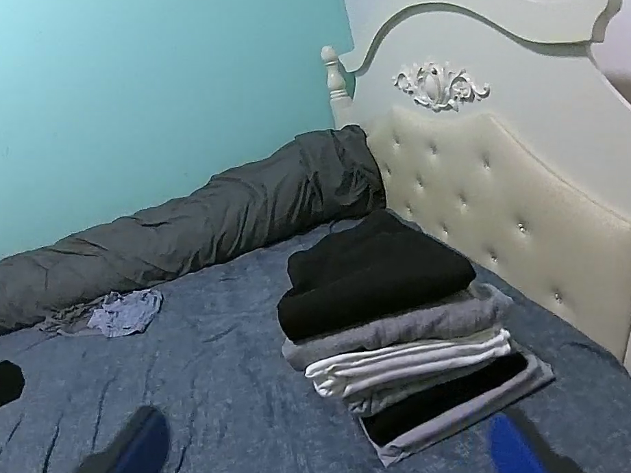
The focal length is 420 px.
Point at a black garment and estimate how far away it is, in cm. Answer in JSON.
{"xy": [366, 272], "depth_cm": 49.7}
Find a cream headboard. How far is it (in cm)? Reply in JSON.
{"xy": [503, 142], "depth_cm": 64.4}
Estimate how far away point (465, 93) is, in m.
0.699
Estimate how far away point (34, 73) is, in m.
1.083
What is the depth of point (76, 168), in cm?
127.6
